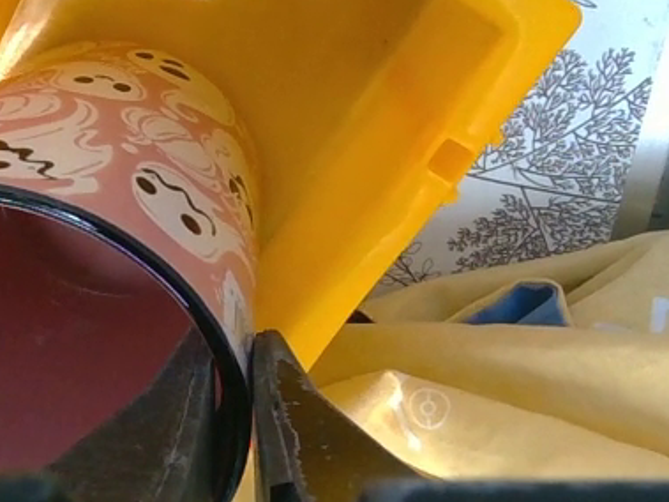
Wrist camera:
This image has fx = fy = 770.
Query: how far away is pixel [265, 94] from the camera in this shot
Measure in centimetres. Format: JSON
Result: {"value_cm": 21.7}
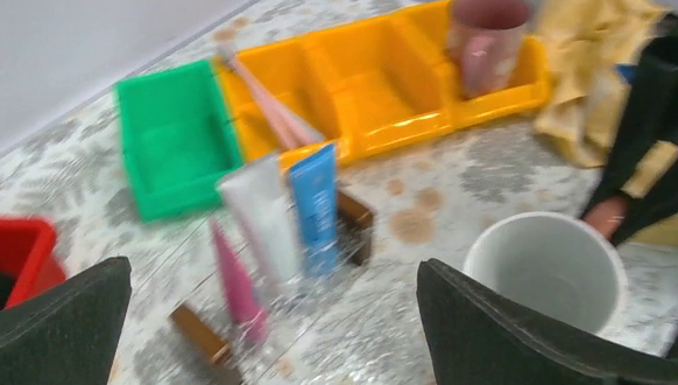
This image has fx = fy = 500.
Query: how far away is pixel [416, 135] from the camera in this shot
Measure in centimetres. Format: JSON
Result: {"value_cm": 57.6}
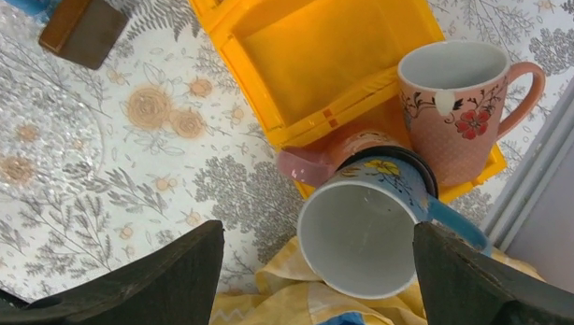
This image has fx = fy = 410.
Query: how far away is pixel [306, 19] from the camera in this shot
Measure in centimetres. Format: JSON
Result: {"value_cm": 41.6}
